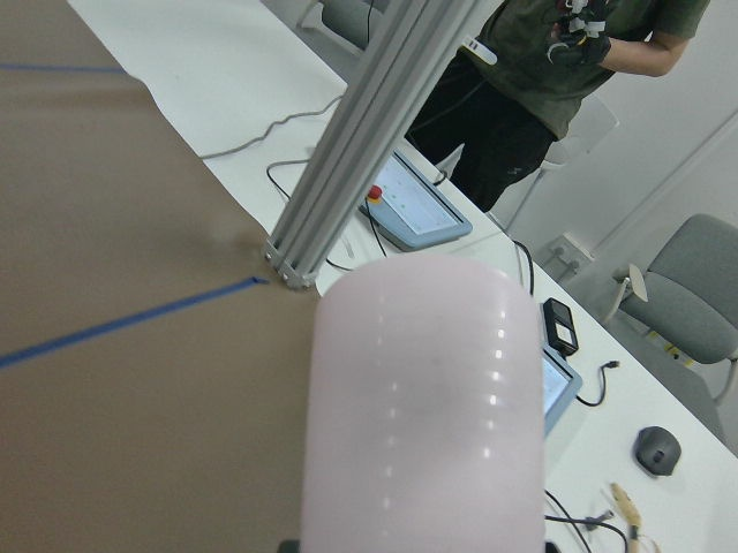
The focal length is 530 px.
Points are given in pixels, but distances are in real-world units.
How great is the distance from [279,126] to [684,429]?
96.4 centimetres

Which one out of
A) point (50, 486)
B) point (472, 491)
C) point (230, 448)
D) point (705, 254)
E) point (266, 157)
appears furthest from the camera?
point (705, 254)

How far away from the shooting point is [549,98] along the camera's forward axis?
4.285ft

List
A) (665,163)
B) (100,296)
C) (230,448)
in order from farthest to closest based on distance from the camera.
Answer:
1. (665,163)
2. (100,296)
3. (230,448)

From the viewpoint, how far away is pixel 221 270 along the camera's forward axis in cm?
56.9

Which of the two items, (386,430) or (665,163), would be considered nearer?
(386,430)

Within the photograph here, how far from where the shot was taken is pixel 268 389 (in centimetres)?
49.4

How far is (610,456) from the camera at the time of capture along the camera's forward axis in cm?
83.4

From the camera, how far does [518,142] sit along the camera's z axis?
4.620ft

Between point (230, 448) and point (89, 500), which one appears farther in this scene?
point (230, 448)

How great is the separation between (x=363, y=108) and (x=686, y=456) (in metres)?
0.864

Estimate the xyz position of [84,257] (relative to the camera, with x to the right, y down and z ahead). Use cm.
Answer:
(-26.7, -1.6, 49.9)

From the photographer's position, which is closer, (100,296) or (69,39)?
(100,296)

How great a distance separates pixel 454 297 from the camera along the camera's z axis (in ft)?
0.475

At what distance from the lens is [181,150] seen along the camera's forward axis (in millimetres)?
675

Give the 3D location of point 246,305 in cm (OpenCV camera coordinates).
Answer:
(-12.8, 3.2, 55.1)

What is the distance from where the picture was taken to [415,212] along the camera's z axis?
39.86 inches

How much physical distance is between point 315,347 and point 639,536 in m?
0.774

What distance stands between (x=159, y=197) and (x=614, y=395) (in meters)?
0.821

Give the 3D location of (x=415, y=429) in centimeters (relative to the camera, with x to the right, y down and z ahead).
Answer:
(1.1, 3.8, 13.1)

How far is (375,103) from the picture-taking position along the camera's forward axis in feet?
1.529

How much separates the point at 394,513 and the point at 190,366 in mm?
387

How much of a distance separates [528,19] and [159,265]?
1090 mm
